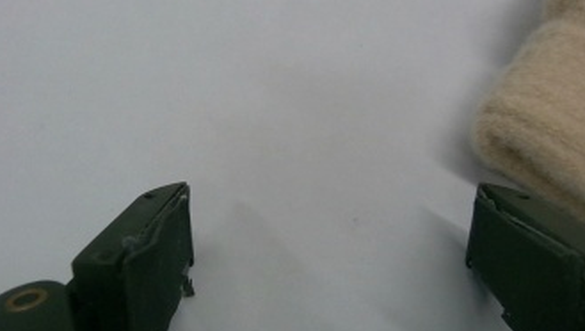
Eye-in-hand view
est. distance the point at (207,75) to the point at (31,20) (cm) = 8.2
est. distance the point at (566,2) to the point at (255,68) (cm) = 9.9
est. distance the point at (356,137) to the point at (120,127) (cm) = 7.9
distance camera to the point at (356,137) (cm) = 12.5
the point at (207,75) range from camera (cm) = 14.1
proximity winner the point at (120,127) vs the point at (136,0) = point at (120,127)
